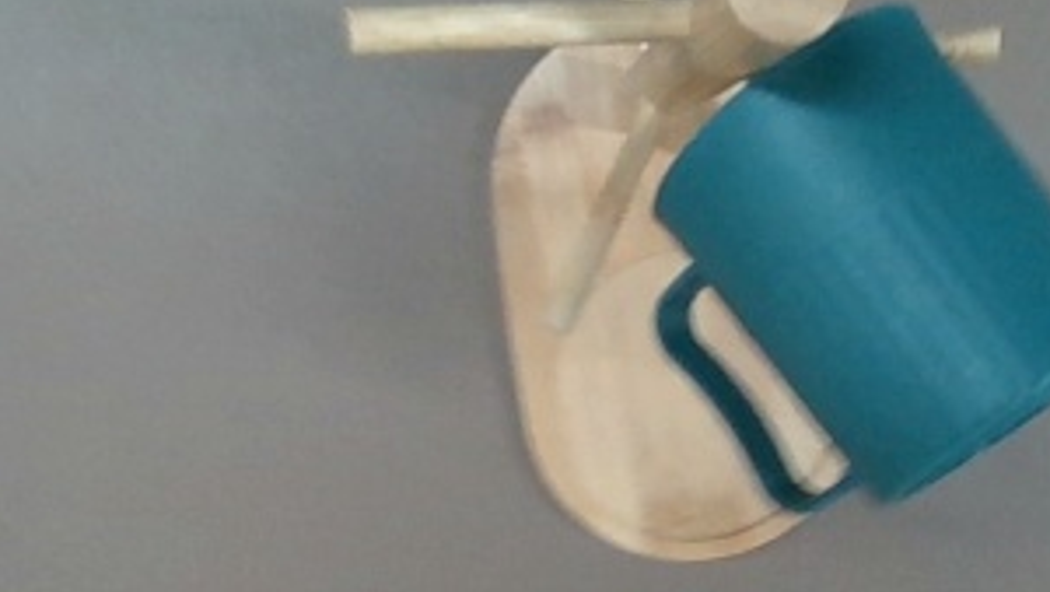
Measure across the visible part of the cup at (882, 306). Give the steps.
True size ≈ 9.6 cm
Opposite edges: (735, 100), (984, 448)
Size in the image = √((984 − 735)² + (448 − 100)²) = 428 px
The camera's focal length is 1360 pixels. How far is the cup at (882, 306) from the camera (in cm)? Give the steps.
Depth = focal length × true size ÷ size in the image = 1360 × 9.6 ÷ 428 = 30.5 cm
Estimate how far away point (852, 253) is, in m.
0.305
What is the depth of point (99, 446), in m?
0.562
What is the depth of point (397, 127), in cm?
54.0
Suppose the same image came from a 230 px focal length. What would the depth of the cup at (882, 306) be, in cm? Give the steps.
Depth = focal length × true size ÷ size in the image = 230 × 9.6 ÷ 428 = 5.2 cm
